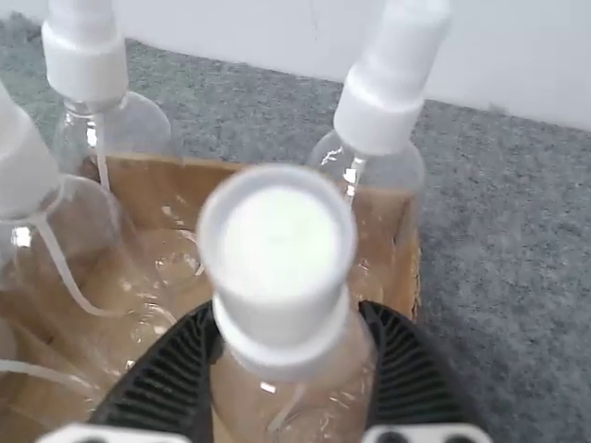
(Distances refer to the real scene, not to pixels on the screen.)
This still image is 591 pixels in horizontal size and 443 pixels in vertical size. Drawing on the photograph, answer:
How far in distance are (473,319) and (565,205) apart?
112 mm

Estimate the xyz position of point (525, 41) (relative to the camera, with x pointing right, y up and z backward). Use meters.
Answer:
(0.162, 0.128, -0.304)

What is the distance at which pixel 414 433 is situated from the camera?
0.076 metres

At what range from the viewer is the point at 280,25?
36.2cm

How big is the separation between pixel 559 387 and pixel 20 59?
46.6 cm

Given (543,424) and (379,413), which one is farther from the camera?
(543,424)

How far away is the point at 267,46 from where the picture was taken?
0.378 metres

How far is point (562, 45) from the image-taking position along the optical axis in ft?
0.977

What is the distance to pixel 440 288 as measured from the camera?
260mm

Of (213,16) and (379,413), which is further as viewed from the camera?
(213,16)

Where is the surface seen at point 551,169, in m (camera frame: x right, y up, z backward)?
(0.182, 0.037, -0.305)

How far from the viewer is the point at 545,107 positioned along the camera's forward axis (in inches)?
13.13

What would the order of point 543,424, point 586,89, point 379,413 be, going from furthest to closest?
point 586,89, point 543,424, point 379,413

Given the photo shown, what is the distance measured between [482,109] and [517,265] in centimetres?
14.6

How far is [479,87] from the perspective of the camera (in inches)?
13.40

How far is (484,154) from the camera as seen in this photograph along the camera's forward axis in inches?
12.45

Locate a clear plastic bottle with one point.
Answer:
(280, 383)

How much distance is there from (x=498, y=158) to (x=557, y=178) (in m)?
0.041
